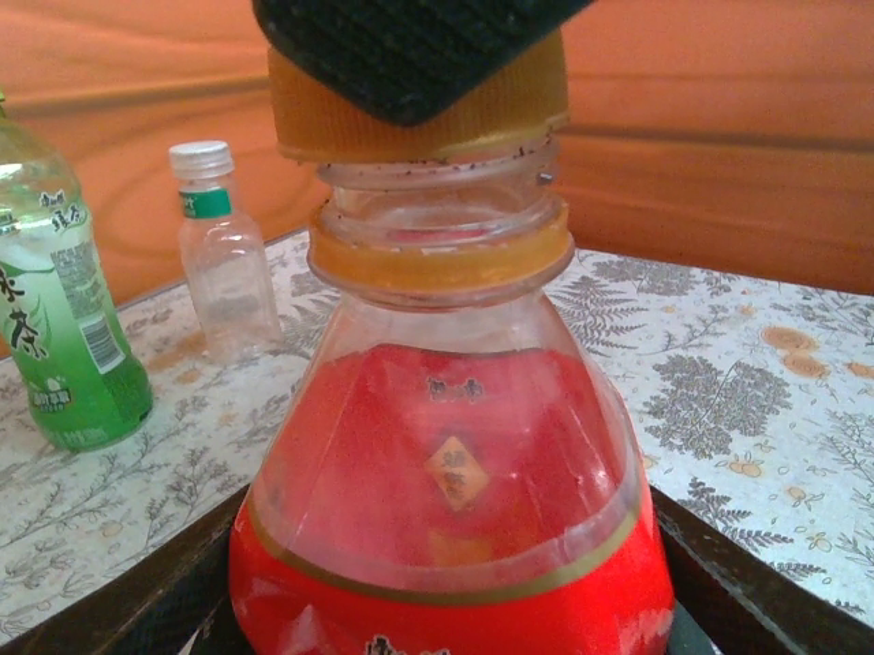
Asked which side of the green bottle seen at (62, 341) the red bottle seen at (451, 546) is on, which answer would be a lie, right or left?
Left.

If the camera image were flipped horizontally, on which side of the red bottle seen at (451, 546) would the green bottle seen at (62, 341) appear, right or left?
Right.

